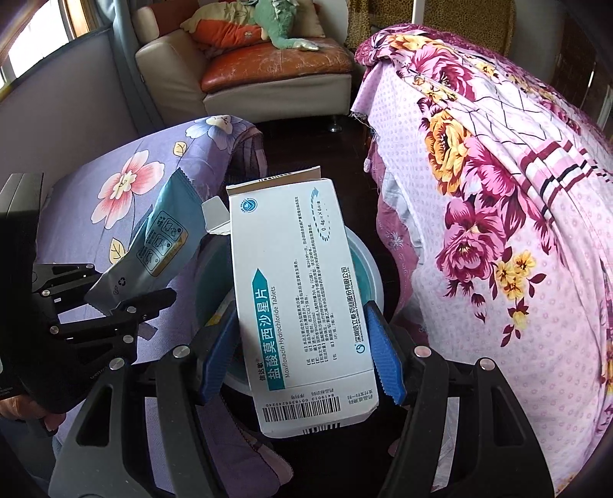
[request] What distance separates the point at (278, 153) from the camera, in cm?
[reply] It's about 104.1 centimeters away.
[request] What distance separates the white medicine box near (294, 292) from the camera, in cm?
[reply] It's about 10.9 centimeters away.
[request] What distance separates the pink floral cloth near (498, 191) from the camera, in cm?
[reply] It's about 18.5 centimeters away.
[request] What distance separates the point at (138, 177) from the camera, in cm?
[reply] It's about 30.6 centimeters away.
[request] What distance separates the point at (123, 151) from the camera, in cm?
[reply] It's about 36.2 centimeters away.
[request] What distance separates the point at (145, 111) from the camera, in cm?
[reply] It's about 75.4 centimeters away.
